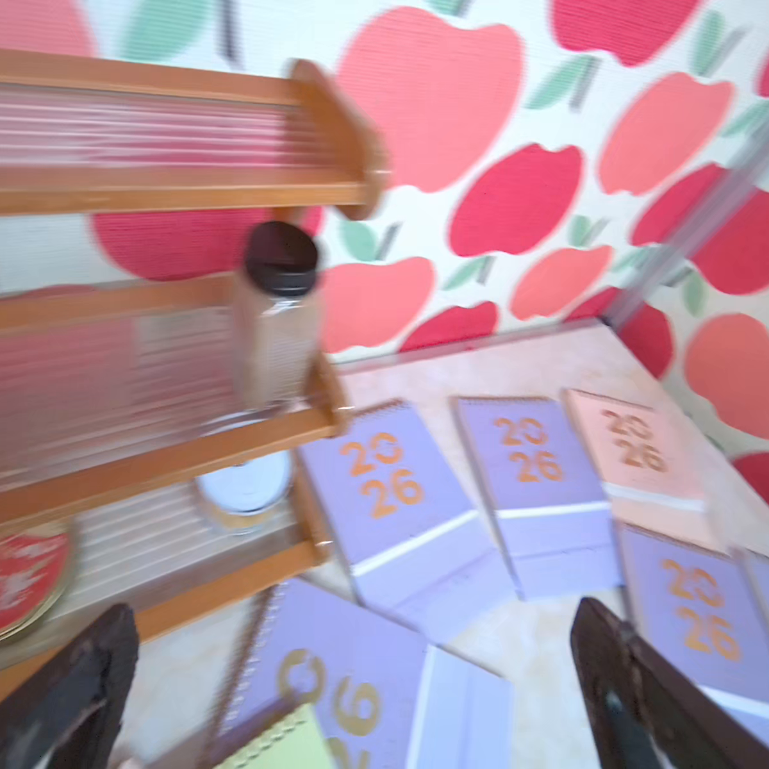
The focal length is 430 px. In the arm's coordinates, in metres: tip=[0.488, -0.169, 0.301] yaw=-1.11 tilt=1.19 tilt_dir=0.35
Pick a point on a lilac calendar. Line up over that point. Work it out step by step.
Lilac calendar: at (426, 564)
Spot straight below the gripper: (247, 721)
Gap right in the picture ≈ 0.149 m
Gap up in the picture ≈ 0.111 m
Picture right, in the arm's axes = (cos(yaw), sin(yaw)) = (cos(-1.11), sin(-1.11)) = (0.445, -0.896)
Picture up, in the arm's axes = (-sin(yaw), cos(yaw)) = (0.896, 0.445)
Move = gap right · picture right + gap up · picture up = 0.149 · (0.445, -0.896) + 0.111 · (0.896, 0.445) = (0.166, -0.084) m
Goal = tip + move = (0.488, -0.169) + (0.166, -0.084) = (0.654, -0.253) m
Distance to move = √(0.166² + (-0.084)²) = 0.186 m
Lined up before the move (within 0.02 m)? 0.186 ≥ 0.02, so no
